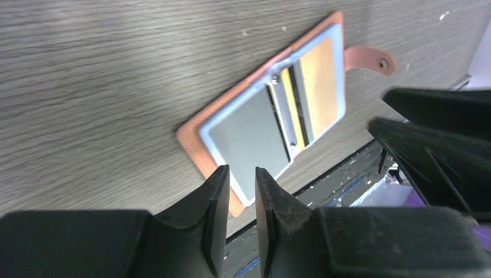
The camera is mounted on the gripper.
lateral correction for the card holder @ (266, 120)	right
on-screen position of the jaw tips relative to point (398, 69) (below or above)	below
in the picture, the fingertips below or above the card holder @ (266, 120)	below
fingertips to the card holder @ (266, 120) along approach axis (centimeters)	4.6
